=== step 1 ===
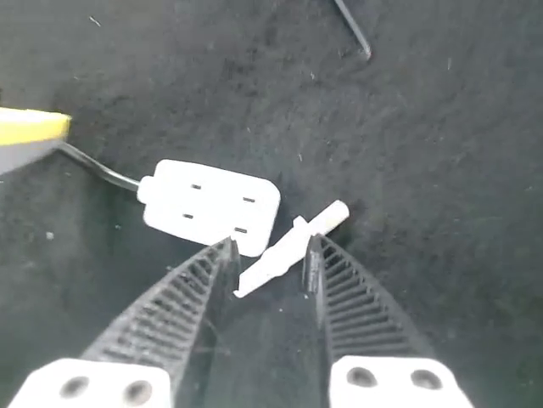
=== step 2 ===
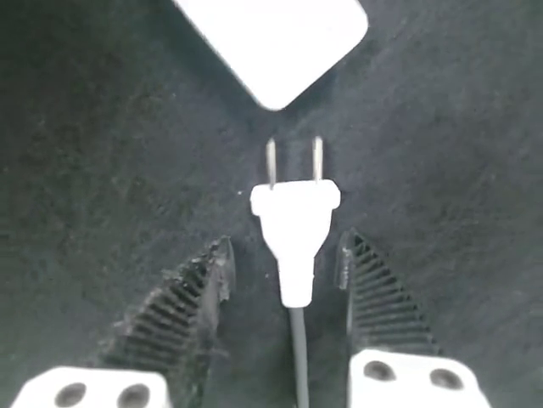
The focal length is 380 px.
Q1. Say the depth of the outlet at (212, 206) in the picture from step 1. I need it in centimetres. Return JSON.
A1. {"value_cm": 15}

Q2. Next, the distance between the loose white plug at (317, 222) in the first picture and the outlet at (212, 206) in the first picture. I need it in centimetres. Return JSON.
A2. {"value_cm": 4}

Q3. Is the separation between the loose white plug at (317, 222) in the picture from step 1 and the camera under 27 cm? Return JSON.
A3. {"value": true}

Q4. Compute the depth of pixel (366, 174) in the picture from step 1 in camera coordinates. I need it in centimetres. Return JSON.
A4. {"value_cm": 16}

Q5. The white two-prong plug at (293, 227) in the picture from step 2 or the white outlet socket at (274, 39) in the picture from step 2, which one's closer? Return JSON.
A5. {"value": "white outlet socket"}

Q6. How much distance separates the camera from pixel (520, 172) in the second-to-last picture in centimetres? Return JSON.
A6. {"value_cm": 15}

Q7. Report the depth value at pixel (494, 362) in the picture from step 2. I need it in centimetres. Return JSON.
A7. {"value_cm": 15}

